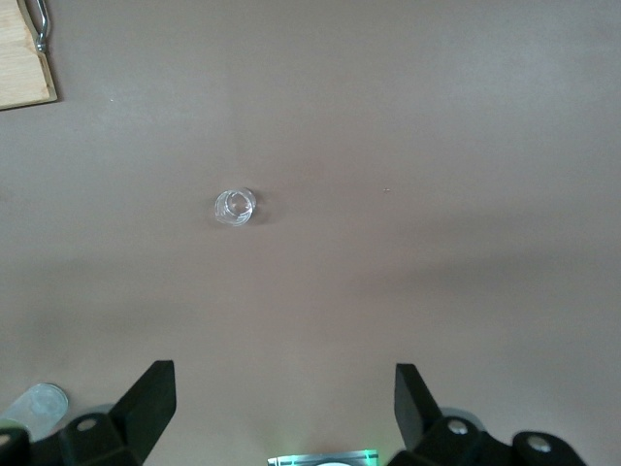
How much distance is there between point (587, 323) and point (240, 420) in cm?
60.3

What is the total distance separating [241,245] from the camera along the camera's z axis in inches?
22.45

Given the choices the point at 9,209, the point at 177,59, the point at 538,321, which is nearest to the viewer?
the point at 177,59

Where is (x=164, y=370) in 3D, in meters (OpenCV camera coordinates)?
(-0.055, 0.051, 0.139)

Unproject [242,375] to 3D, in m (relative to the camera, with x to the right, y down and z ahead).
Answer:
(-0.118, 0.234, 0.623)

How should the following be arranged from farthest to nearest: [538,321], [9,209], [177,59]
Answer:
1. [538,321]
2. [9,209]
3. [177,59]

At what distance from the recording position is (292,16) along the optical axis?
0.497 m

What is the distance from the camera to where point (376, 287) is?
0.590 meters

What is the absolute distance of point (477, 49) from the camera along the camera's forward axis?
1.675 feet

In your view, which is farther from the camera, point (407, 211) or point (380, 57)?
point (407, 211)

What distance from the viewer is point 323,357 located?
0.618 metres

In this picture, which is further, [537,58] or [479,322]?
[479,322]

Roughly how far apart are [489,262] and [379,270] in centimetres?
17.2

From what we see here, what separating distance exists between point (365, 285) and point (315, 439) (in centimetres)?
29.7

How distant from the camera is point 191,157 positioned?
0.539 m

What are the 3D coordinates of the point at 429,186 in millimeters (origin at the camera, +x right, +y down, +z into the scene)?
(172, -71, 554)

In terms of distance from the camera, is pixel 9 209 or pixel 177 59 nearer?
pixel 177 59

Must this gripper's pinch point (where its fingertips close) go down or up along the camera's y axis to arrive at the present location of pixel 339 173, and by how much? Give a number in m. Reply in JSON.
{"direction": "up", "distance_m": 0.149}

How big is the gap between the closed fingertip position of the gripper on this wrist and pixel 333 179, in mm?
412

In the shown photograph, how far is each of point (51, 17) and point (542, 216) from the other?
74.6cm

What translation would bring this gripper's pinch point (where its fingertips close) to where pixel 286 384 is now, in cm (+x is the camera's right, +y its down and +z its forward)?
(-3.3, 19.2, 46.5)

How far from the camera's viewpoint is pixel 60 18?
19.44 inches

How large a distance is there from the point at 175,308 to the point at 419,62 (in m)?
0.514

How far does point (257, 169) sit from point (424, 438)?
0.479 metres

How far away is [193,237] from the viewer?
56.6cm

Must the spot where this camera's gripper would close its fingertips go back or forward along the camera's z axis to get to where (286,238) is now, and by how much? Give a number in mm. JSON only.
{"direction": "forward", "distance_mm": 405}

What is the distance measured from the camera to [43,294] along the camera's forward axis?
58.5cm
